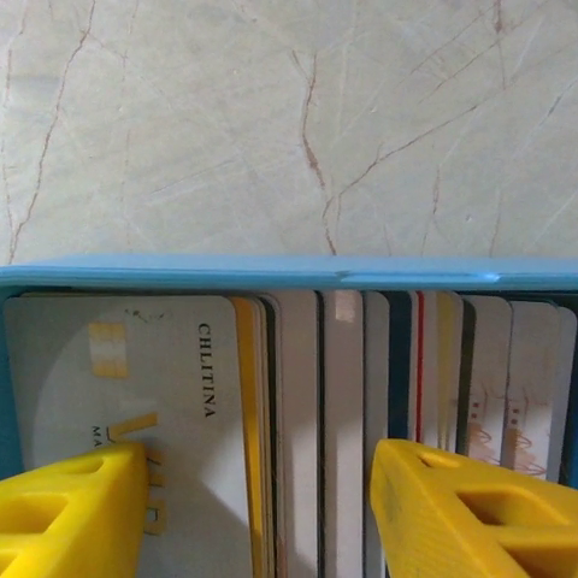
Question: How much do I need to move up or down, in my own frame, to center the gripper on the credit cards seen at (116,387)?
Answer: The credit cards seen at (116,387) is 1.7 centimetres up.

Question: Left of the end effector or right of it, where's the credit cards seen at (116,387)?
Answer: The credit cards seen at (116,387)? left.

